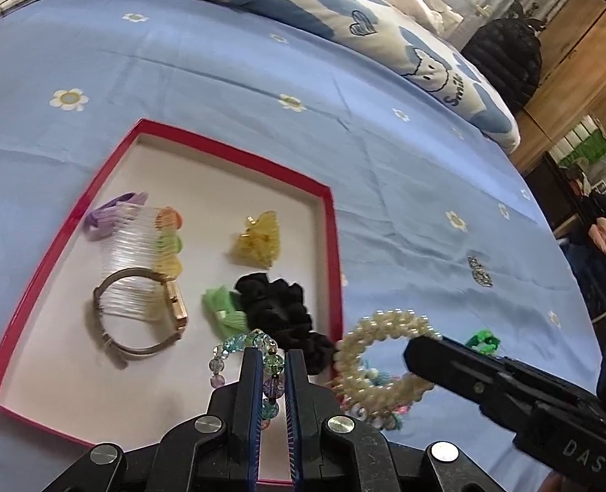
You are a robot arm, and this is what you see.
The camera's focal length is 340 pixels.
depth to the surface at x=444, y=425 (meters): 0.271
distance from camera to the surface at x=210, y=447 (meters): 0.067
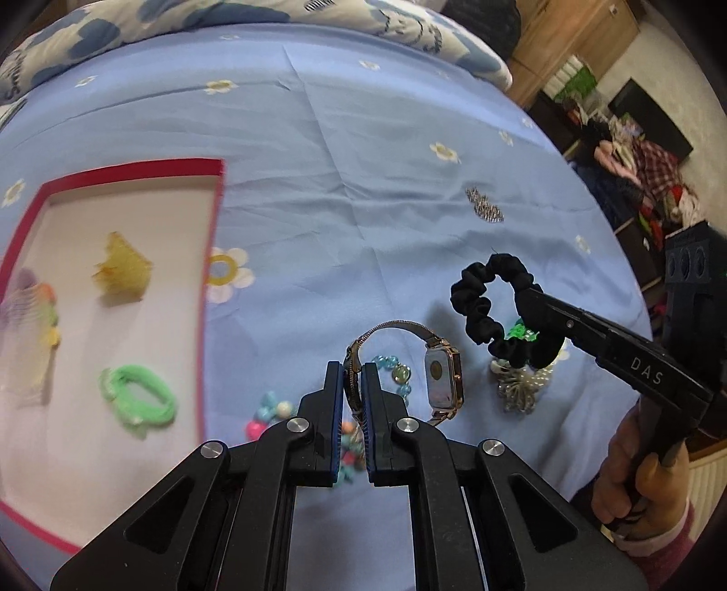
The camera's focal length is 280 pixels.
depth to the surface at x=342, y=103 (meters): 0.323
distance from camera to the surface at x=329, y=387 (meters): 0.098
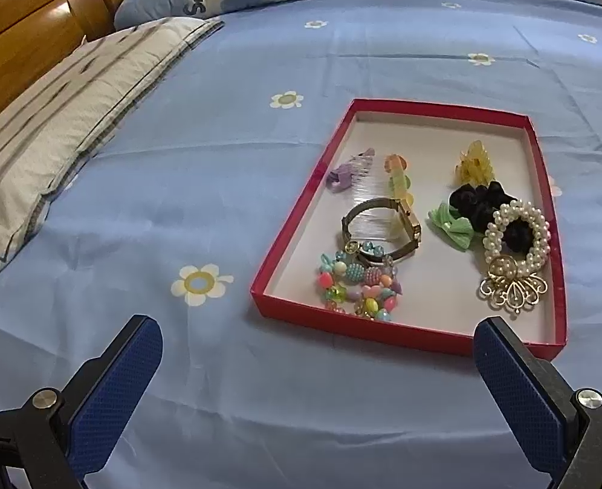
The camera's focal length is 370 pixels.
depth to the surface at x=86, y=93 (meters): 0.508
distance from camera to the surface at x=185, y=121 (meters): 0.492
